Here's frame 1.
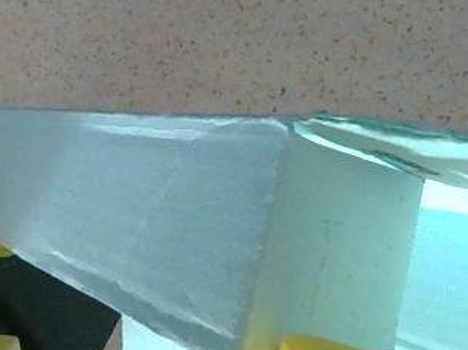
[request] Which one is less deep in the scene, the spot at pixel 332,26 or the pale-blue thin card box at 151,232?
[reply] the pale-blue thin card box at 151,232
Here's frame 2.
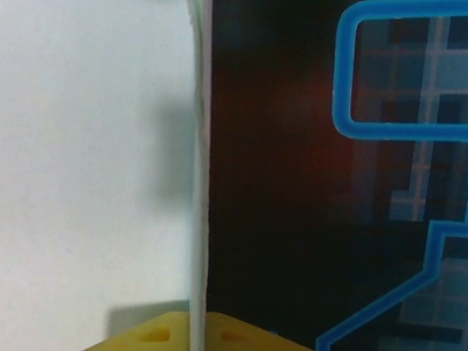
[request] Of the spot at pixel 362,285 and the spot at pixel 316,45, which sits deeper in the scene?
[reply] the spot at pixel 362,285
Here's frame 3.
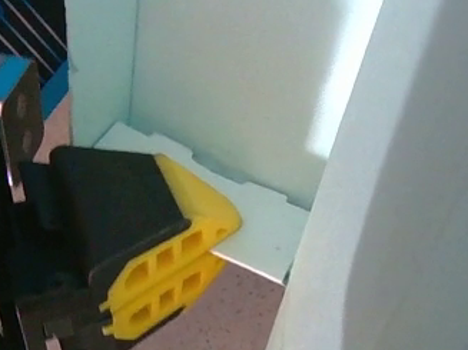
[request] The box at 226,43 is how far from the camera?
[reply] 21.8cm
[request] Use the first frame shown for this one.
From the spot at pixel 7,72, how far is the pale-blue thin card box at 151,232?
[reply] 35.9cm
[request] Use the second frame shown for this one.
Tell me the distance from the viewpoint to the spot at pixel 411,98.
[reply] 45.4cm
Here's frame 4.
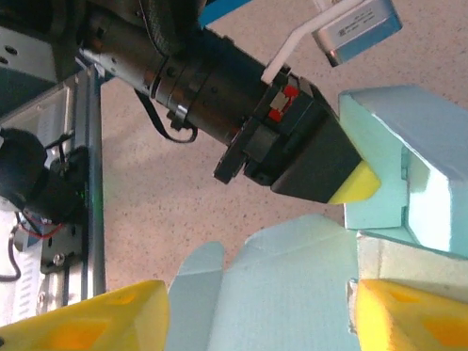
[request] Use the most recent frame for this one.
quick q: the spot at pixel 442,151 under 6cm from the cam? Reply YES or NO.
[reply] NO
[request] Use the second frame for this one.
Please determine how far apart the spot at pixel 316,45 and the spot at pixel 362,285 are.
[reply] 27.4cm
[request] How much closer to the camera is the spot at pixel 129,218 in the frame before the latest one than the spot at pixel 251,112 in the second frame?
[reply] 30.0cm
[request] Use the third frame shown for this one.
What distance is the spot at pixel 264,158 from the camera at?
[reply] 22.9cm
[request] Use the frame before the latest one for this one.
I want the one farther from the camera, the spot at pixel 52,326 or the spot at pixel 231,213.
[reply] the spot at pixel 231,213
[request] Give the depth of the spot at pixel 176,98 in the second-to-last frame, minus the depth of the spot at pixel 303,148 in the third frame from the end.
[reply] -24.8cm
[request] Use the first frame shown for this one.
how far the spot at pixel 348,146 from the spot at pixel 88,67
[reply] 32.6cm
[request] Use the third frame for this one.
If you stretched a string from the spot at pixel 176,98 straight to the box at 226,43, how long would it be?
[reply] 3.4cm
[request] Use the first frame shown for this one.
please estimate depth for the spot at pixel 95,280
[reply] 11.6cm
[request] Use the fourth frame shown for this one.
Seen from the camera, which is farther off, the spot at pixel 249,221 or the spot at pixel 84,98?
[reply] the spot at pixel 84,98
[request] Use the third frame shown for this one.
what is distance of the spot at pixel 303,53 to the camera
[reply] 20.5cm
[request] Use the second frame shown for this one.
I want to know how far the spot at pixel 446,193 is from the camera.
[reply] 48.1cm
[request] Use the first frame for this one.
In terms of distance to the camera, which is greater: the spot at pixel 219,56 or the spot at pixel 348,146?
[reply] the spot at pixel 219,56
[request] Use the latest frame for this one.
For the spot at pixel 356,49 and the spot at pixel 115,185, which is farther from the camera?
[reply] the spot at pixel 115,185
